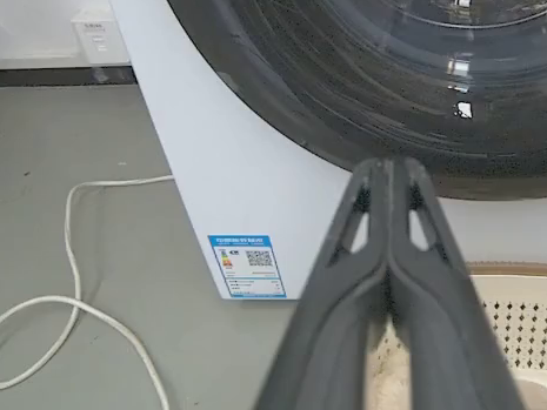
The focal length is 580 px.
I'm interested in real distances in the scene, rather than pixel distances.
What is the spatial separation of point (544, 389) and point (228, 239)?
0.355 metres

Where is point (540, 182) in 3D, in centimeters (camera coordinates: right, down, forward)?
(22.2, -1.6, 45.5)

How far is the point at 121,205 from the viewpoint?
982 mm

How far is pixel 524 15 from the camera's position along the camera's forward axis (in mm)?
443

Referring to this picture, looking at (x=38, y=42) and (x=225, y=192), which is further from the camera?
(x=38, y=42)

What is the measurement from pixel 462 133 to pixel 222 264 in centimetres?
34.3

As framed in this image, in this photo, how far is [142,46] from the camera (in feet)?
1.661

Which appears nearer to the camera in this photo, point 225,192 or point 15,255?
point 225,192

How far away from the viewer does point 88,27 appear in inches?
46.41

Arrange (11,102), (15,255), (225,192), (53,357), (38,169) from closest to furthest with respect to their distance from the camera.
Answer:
1. (225,192)
2. (53,357)
3. (15,255)
4. (38,169)
5. (11,102)

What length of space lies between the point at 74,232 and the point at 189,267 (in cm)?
22.2

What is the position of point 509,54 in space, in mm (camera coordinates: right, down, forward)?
(199, -128, 459)

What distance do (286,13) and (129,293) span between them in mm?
516

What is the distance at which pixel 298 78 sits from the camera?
0.452 m

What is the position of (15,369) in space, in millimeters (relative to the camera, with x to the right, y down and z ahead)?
(-301, 194, 789)

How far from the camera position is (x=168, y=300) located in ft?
2.656

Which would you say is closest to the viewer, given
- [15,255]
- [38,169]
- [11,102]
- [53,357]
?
[53,357]

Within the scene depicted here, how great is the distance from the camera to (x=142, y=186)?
1.008 metres

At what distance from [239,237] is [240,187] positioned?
0.077 metres

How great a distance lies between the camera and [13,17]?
1223 mm

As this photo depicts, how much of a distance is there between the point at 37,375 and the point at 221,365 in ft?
0.737

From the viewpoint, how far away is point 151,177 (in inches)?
40.07
